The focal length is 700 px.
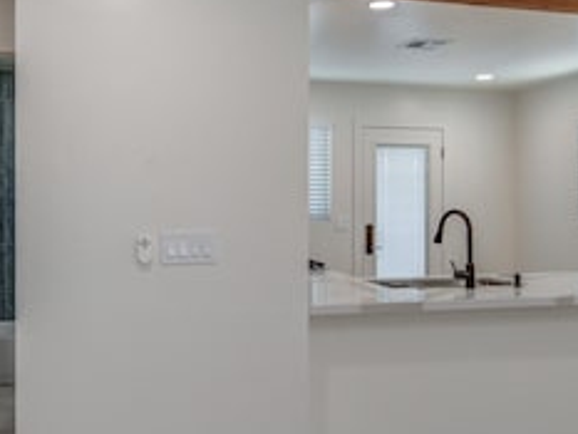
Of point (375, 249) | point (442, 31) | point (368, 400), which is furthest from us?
point (375, 249)

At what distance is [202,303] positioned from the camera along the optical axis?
9.35 feet

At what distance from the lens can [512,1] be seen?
3.27 meters

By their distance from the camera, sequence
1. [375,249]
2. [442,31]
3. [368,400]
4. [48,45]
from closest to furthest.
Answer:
[48,45] → [368,400] → [442,31] → [375,249]

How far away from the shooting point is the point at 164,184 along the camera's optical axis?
9.19 feet

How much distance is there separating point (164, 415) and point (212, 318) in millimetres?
427

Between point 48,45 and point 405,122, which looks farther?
point 405,122

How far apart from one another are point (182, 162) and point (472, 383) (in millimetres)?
1740

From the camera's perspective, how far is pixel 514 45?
5.03m

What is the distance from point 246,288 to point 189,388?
1.51 ft

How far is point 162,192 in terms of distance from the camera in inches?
110

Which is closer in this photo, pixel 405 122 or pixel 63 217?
pixel 63 217

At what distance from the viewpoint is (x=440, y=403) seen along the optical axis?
10.9 feet

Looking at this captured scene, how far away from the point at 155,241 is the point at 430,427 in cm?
157

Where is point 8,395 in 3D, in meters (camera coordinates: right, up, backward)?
(-2.06, -1.31, -5.09)

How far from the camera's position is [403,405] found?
3.27m

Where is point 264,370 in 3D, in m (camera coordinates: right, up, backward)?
(-0.11, -0.64, -2.93)

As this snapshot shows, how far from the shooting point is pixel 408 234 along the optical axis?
6.96 metres

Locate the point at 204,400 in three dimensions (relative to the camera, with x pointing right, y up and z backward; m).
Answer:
(-0.35, -0.75, -2.86)

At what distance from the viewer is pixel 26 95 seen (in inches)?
104

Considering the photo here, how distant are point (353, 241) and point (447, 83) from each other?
1.76m

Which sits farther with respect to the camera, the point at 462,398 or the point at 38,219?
the point at 462,398

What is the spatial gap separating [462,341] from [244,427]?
114cm
